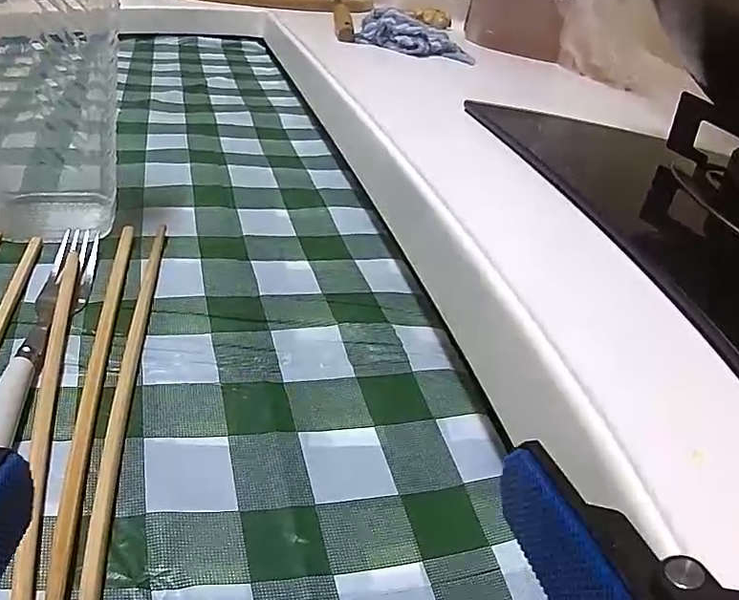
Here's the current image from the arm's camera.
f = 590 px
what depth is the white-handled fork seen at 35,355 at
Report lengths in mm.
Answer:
Around 206 mm
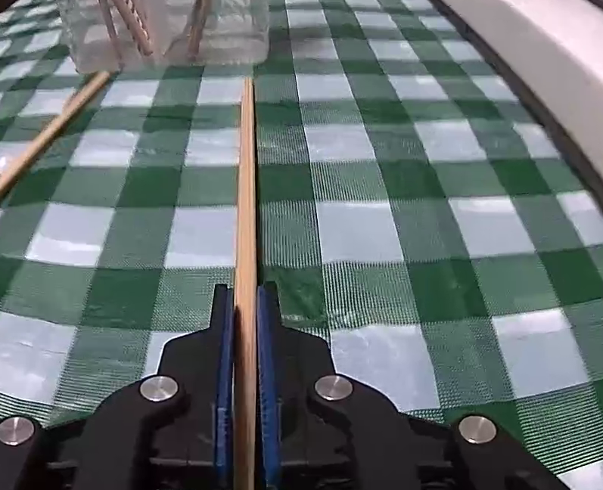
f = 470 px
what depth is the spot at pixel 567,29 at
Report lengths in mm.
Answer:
Around 214 mm
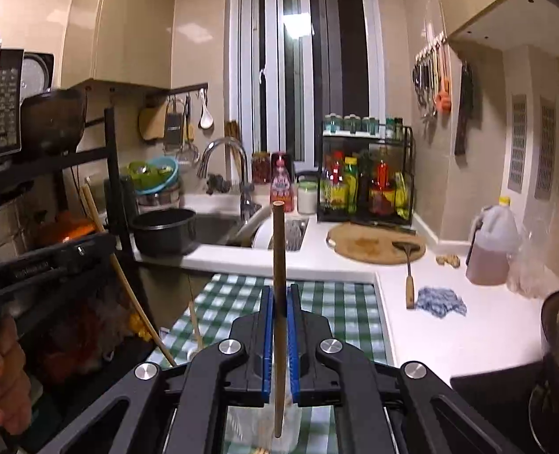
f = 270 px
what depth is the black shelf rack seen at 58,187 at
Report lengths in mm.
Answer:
Around 819 mm
